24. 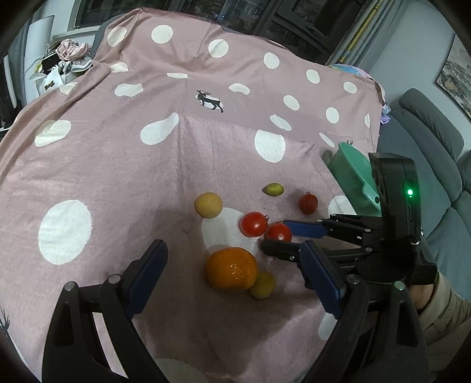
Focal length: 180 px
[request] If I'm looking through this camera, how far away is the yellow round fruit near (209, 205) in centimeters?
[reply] approximately 18.2 cm
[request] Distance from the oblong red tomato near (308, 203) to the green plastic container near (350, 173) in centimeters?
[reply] approximately 11.3 cm
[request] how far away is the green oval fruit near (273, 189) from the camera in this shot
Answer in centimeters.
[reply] approximately 24.9 cm
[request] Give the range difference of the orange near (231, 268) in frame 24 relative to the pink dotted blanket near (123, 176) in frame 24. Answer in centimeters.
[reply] approximately -5.1 cm
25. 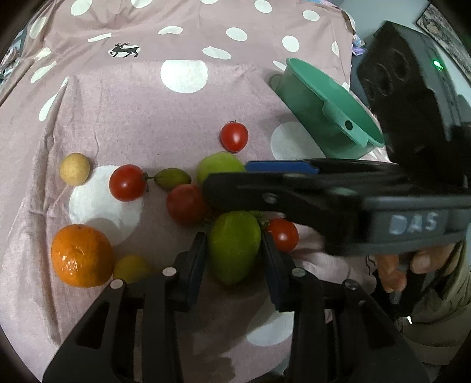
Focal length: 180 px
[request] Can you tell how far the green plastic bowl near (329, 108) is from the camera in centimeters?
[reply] approximately 16.4 cm
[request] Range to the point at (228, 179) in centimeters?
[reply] approximately 8.9 cm
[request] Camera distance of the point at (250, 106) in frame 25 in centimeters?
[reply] approximately 21.3 cm
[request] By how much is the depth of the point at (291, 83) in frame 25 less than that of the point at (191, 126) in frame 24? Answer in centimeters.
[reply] 5.6 cm
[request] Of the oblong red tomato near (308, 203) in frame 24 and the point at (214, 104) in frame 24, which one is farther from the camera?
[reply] the point at (214, 104) in frame 24
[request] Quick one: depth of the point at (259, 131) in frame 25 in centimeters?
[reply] approximately 19.8 cm
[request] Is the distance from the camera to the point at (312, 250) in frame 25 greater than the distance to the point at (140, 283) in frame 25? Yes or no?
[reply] yes
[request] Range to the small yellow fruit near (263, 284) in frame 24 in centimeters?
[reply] approximately 14.4 cm
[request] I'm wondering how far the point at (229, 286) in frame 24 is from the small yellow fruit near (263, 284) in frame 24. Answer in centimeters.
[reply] approximately 3.7 cm
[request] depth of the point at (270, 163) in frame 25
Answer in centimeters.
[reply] approximately 13.4 cm
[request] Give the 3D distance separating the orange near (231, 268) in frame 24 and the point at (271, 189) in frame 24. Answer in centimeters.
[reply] approximately 14.6 cm
